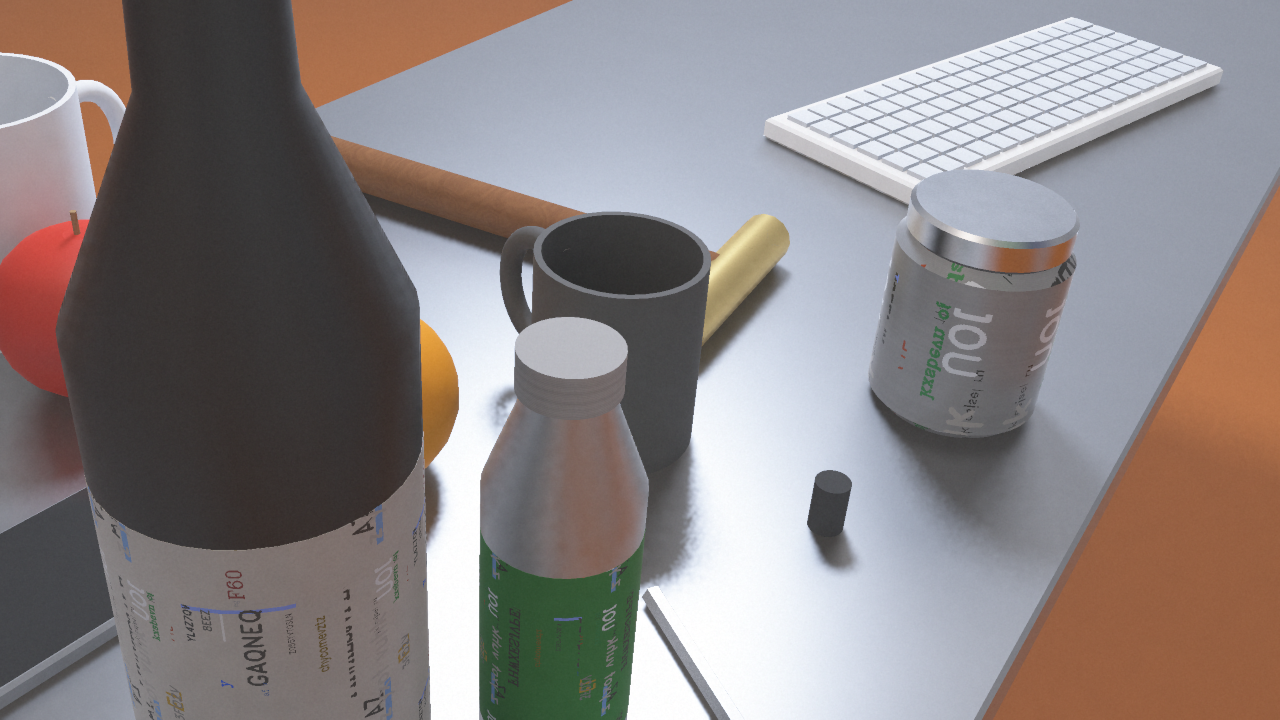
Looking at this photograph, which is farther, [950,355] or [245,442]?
[950,355]

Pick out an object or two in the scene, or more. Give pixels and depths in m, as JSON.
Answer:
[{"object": "jar", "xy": [973, 302], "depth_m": 0.540}, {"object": "cap", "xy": [829, 503], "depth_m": 0.512}]

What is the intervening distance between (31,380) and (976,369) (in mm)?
391

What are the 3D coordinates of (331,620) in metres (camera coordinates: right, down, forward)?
(-0.069, 0.059, 0.296)

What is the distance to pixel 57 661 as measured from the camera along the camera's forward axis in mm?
434

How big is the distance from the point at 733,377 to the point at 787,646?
0.555ft

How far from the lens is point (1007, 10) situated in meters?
1.090

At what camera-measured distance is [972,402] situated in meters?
0.566

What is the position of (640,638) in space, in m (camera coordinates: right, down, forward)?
(0.000, 0.099, 0.469)

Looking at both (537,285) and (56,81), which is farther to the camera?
(56,81)

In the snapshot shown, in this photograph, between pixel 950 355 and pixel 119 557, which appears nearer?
pixel 119 557

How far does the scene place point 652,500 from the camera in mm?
533

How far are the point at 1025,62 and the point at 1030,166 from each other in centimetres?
14.9

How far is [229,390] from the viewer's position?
0.840 ft

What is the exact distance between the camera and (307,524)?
0.913 feet

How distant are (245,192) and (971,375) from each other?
1.240 feet

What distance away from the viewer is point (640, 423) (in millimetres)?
530

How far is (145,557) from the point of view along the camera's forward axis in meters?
0.282
